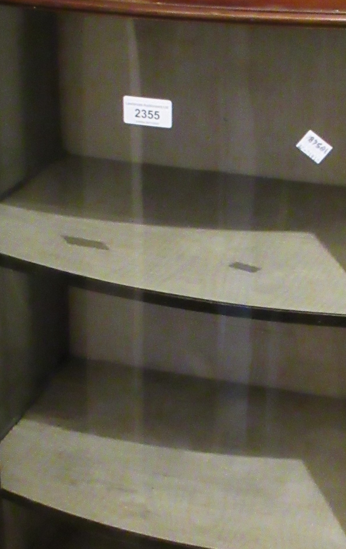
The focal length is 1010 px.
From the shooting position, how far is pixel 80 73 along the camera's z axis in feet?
3.14

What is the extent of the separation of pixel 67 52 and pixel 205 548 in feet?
1.64

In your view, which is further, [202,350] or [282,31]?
[202,350]

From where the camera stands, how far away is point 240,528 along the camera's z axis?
102cm

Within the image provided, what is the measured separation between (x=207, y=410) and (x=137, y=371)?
0.30ft

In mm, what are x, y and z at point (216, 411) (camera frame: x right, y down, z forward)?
(48, 151, 1112)

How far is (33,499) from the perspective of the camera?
3.49 ft

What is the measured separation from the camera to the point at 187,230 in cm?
100

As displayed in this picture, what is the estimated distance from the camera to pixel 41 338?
43.8 inches

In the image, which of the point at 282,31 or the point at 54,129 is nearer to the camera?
the point at 282,31

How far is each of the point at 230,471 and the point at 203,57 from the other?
17.3 inches

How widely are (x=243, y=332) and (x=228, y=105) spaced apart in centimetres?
24

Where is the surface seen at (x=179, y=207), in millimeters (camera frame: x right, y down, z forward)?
(7, -65, 1002)

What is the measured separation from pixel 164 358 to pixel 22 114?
30 cm

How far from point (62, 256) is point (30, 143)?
0.12 metres

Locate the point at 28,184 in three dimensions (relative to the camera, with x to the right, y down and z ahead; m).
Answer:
(-0.14, -0.09, 1.03)

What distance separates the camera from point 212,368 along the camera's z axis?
1.10 meters

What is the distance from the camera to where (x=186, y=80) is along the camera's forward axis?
36.1 inches

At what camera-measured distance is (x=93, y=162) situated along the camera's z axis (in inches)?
40.0

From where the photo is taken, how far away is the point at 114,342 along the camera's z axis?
1.13m
